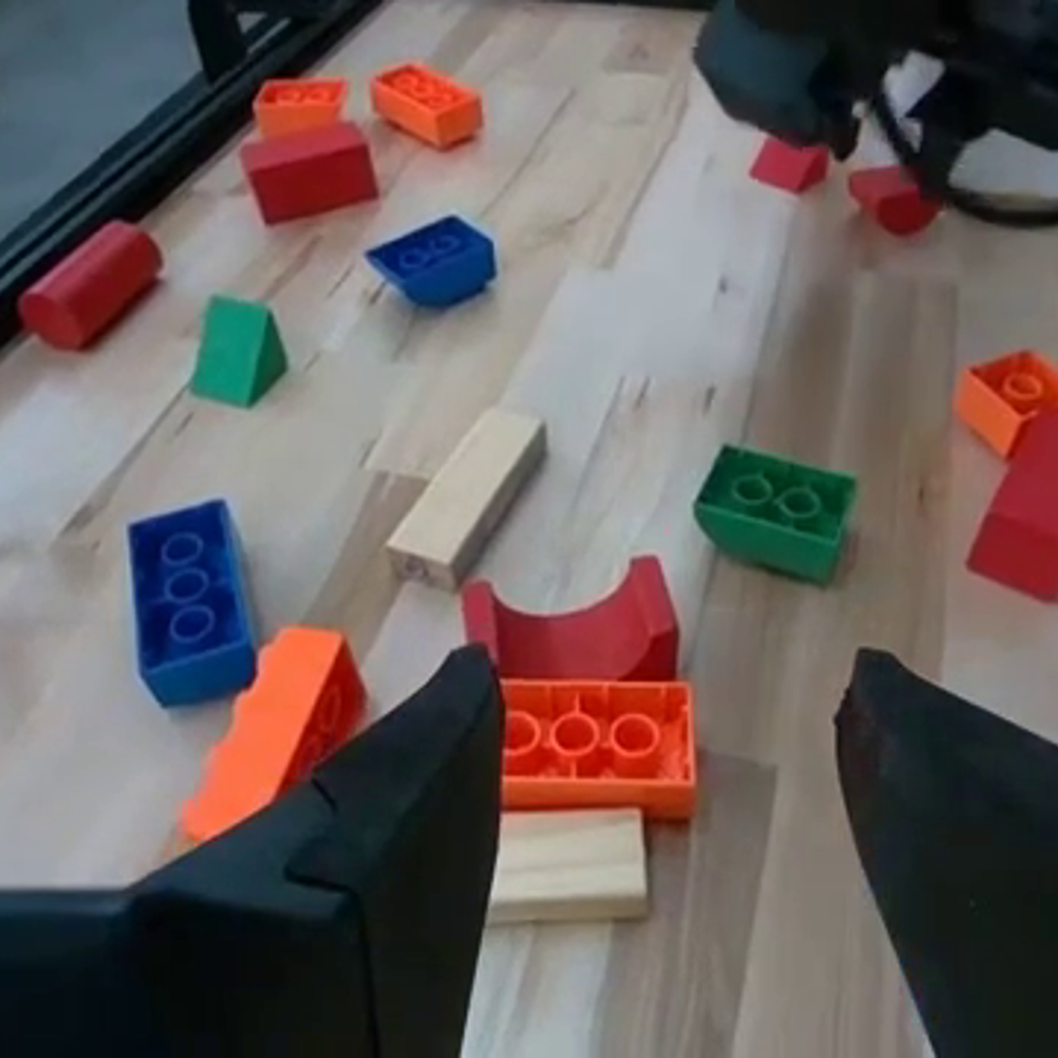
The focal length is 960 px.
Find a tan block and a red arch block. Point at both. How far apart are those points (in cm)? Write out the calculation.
Tan block: pixel (562, 865), depth ~ 23.9 cm
Red arch block: pixel (571, 627), depth ~ 29.7 cm
Gap across the image ~ 5.5 cm
Depth gap = 29.7 - 23.9 = 5.8 cm
Total distance = sqrt(gap across the image**2 + depth gap**2) = sqrt(5.5**2 + 5.8**2) = 8.0 cm
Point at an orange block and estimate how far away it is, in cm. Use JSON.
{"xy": [598, 739], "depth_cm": 25.4}
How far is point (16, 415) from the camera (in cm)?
38.5
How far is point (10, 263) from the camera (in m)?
0.43
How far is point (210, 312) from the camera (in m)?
0.39
